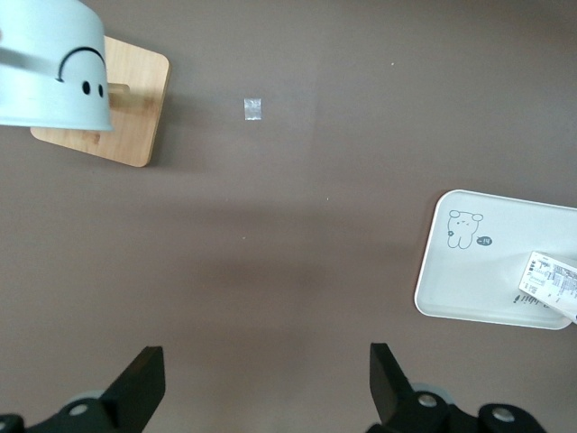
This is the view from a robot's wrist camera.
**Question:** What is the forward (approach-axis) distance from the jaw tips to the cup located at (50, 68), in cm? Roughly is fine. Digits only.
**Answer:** 8

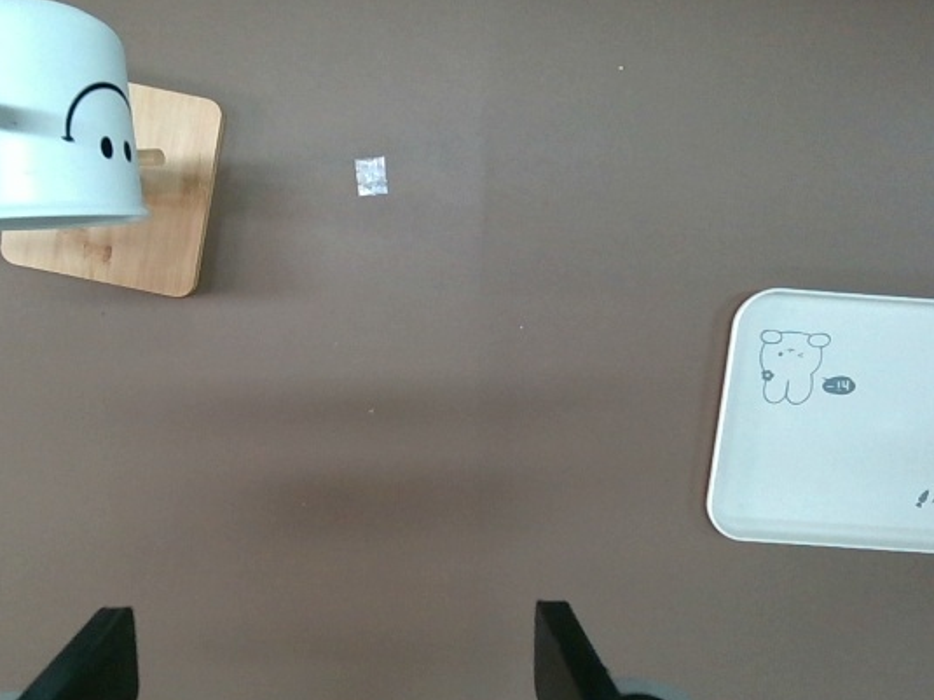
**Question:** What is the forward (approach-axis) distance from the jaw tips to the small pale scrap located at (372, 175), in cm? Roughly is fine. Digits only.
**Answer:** 40

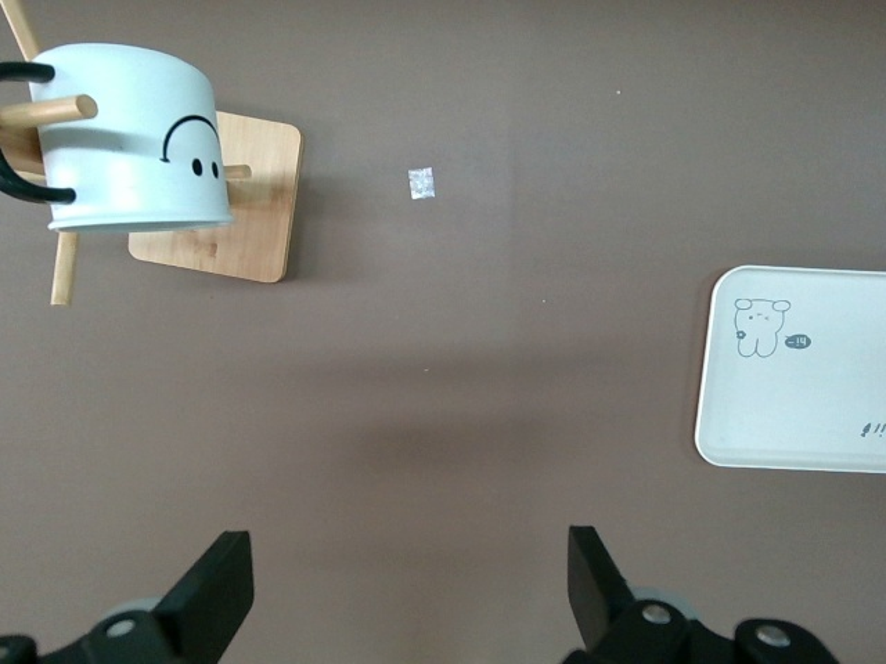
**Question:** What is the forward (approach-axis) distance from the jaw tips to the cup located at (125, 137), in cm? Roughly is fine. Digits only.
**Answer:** 12

